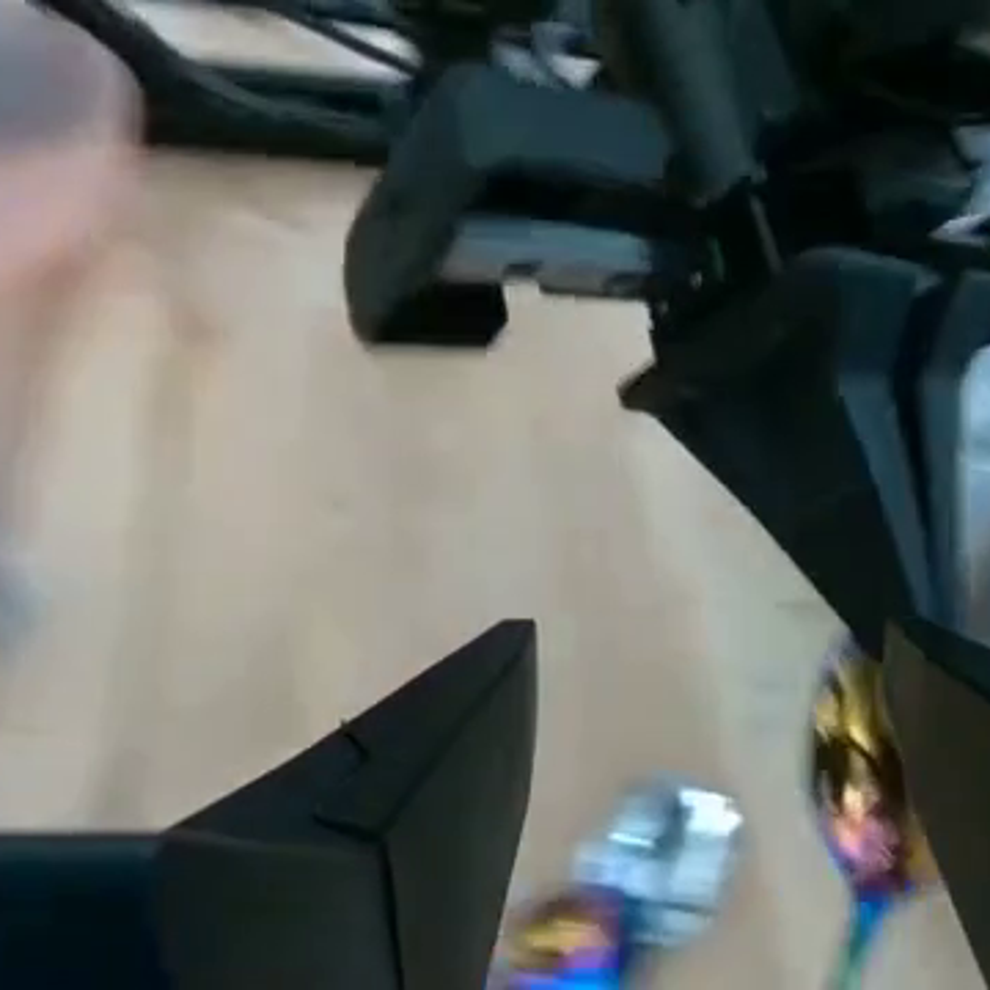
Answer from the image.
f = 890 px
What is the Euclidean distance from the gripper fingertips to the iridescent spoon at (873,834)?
About 0.085 m straight-line.
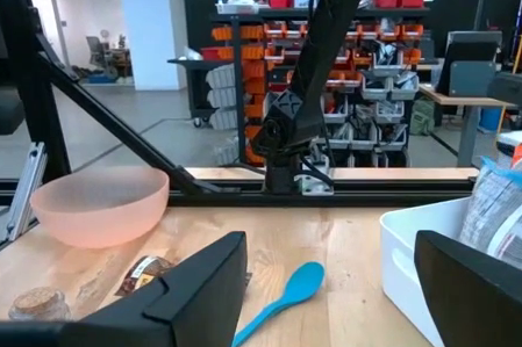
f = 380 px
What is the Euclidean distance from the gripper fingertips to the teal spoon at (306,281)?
About 0.307 m straight-line.
